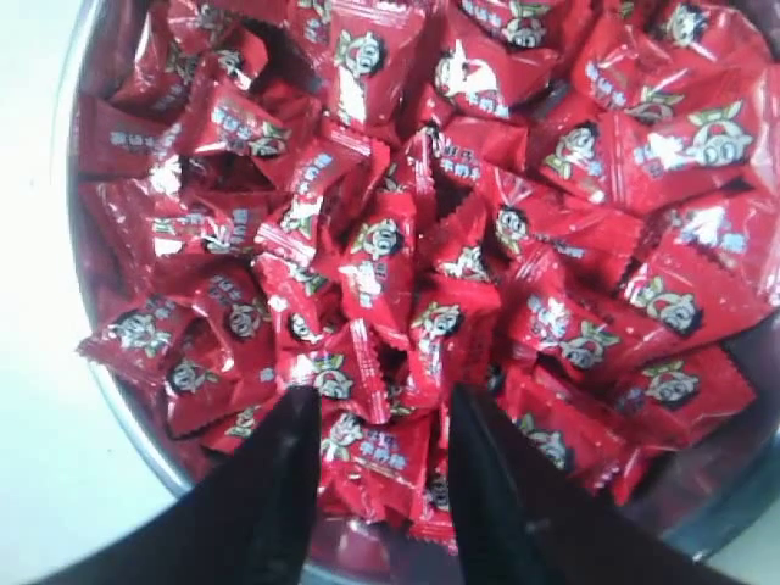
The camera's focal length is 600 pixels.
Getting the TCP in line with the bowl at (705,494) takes seven centimetres to the right and three centimetres down.
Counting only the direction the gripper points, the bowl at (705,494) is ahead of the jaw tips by one centimetre.
